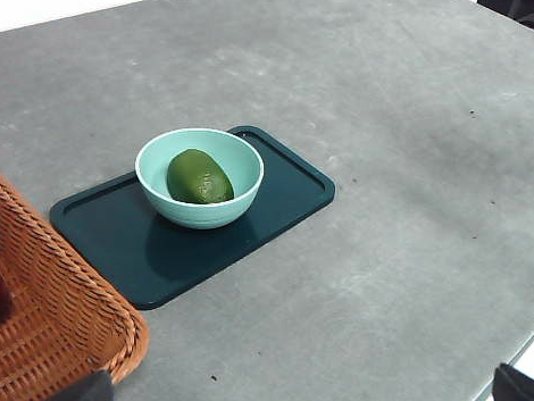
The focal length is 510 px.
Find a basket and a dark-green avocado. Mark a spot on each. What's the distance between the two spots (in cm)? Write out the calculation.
Basket: pixel (36, 324), depth ≈ 41.9 cm
Dark-green avocado: pixel (199, 177), depth ≈ 50.5 cm
Difference across the image ≈ 17.4 cm
Depth difference = 50.5 − 41.9 = 8.6 cm
Straight-line distance = √(difference across the image² + depth difference²) = √(17.4² + 8.6²) = 19.4 cm
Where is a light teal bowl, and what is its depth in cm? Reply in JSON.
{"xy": [231, 205], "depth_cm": 48.9}
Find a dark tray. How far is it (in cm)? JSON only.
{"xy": [149, 258], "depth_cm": 48.8}
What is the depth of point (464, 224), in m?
0.582
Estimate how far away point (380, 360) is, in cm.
44.7
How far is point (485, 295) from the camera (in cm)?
51.4
